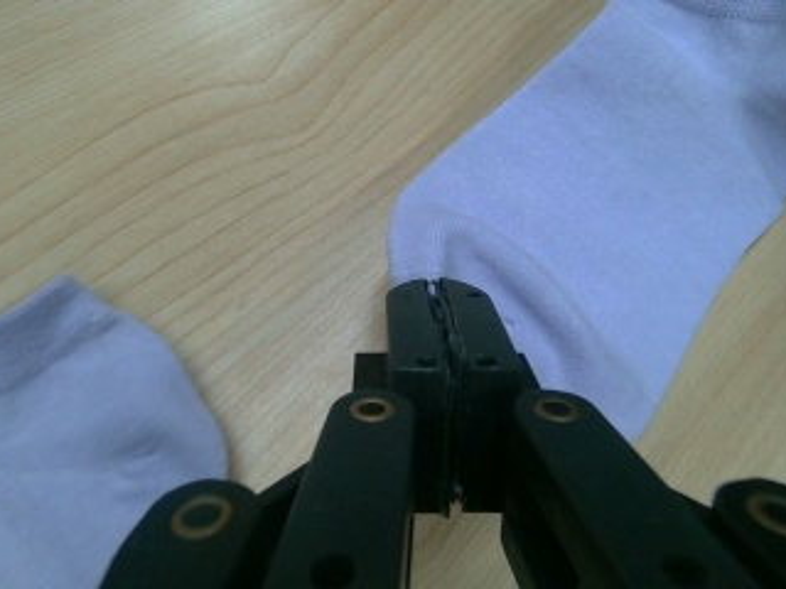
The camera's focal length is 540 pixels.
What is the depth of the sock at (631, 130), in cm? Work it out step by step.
Physical span ≈ 8.6 cm
Edge pixels: (553, 62), (755, 238)
Span in pixels = sqrt((755 - 553)^2 + (238 - 62)^2) = 268 px
Distance from the camera = focal length * physical span / span in pixels = 540 * 8.6 / 268 = 17.3 cm
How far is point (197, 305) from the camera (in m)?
0.143
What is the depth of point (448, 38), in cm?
19.3
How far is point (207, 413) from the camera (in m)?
0.124
